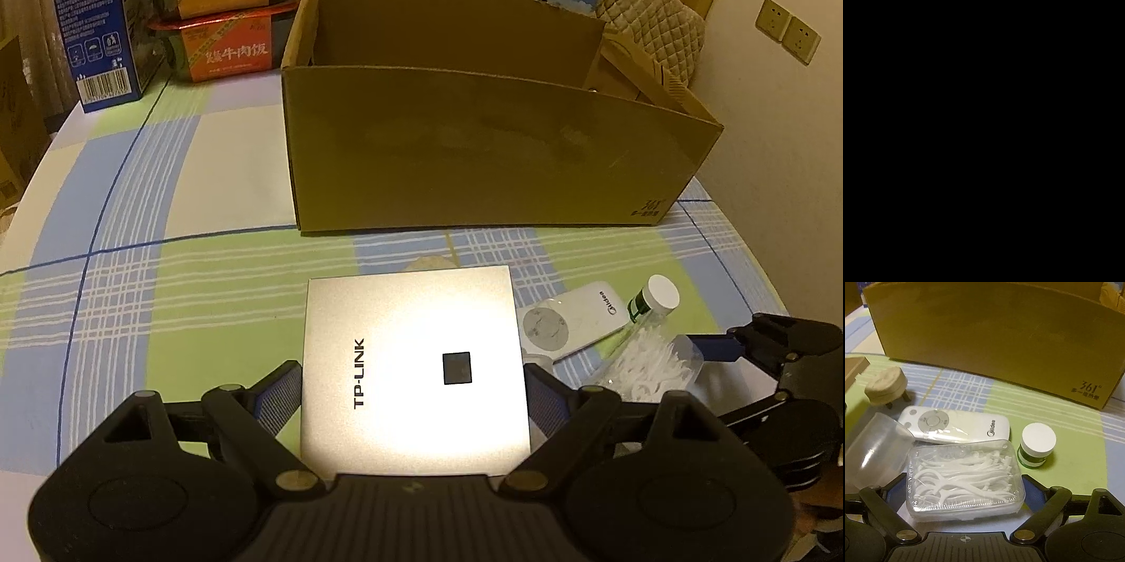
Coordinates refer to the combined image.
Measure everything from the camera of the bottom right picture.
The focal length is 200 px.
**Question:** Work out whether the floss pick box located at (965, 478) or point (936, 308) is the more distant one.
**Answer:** Point (936, 308)

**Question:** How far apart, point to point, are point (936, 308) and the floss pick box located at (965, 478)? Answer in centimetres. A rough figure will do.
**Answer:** 18 centimetres

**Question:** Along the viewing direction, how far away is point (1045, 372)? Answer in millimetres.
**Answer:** 217 millimetres

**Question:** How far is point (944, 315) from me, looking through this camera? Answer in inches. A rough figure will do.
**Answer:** 8 inches

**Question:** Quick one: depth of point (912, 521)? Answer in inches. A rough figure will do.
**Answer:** 5 inches

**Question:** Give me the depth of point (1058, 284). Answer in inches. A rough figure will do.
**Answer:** 11 inches

